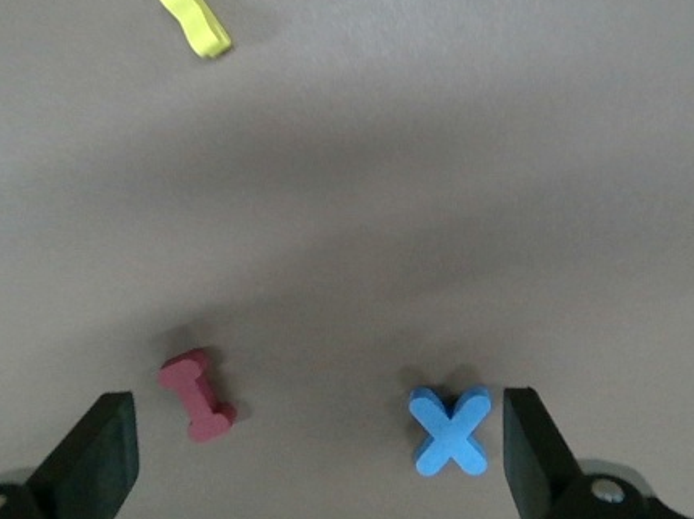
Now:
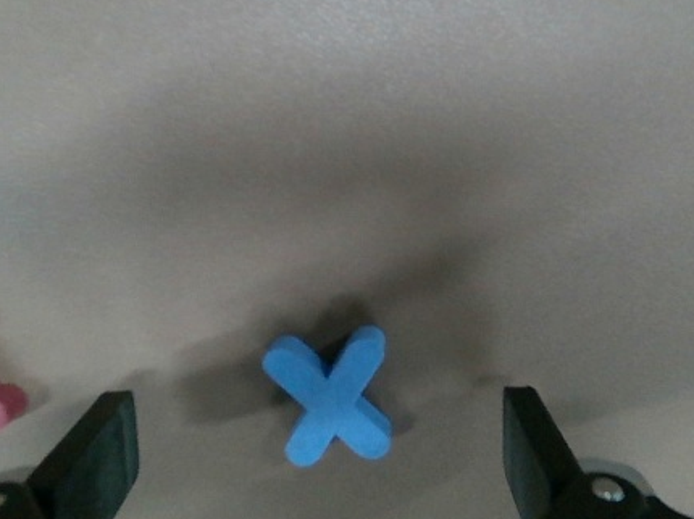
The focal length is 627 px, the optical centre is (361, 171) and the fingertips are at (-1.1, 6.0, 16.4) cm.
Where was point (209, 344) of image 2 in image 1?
[366, 387]
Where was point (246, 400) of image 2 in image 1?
[388, 428]
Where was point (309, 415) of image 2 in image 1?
[434, 442]
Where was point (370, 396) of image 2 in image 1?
[477, 433]
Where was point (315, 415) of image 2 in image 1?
[439, 442]
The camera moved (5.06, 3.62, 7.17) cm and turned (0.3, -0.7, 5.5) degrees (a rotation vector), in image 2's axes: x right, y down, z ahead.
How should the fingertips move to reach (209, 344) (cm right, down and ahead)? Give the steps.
Match in image 1: (366, 387)
Lens distortion: small
With the camera's turn undone = (366, 387) rotated by (-0.3, 0.7, -5.5) degrees = (395, 389)
Shift in x = 395 - 209 = 186 px
Pixels from centre = 395 - 361 = 34 px
Depth = (focal length × move right - pixels from centre × move ahead) / shift = (627 × 5.06 - 34 × 7.17) / 186 = (3172.62 - 243.78) / 186 = 2928.84 / 186 = 15.7 cm
Right of the camera = (x - centre x) × depth / focal length = (209 - 361) × 15.7 / 627 = -3.8 cm
Down from the camera = (y - centre y) × depth / focal length = (344 - 171) × 15.7 / 627 = 4.3 cm
From the fingertips = (right, down, depth) - fingertips = (-3.8, 4.3, 15.7) - (-1.1, 6.0, 16.4) = (-2.7, -1.7, -0.7) cm
Between the fingers? maybe
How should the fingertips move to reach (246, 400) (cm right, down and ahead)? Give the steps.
Match in image 1: (388, 428)
Lens distortion: small
With the camera's turn undone = (388, 428) rotated by (-0.3, 0.7, -5.5) degrees = (420, 428)
Shift in x = 420 - 246 = 174 px
Pixels from centre = 420 - 361 = 59 px
Depth = (focal length × move right - pixels from centre × move ahead) / shift = (627 × 5.06 - 59 × 7.17) / 174 = (3172.62 - 423.03) / 174 = 2749.59 / 174 = 15.8 cm
Right of the camera = (x - centre x) × depth / focal length = (246 - 361) × 15.8 / 627 = -2.9 cm
Down from the camera = (y - centre y) × depth / focal length = (400 - 171) × 15.8 / 627 = 5.8 cm
From the fingertips = (right, down, depth) - fingertips = (-2.9, 5.8, 15.8) - (-1.1, 6.0, 16.4) = (-1.8, -0.2, -0.6) cm
Between the fingers? yes
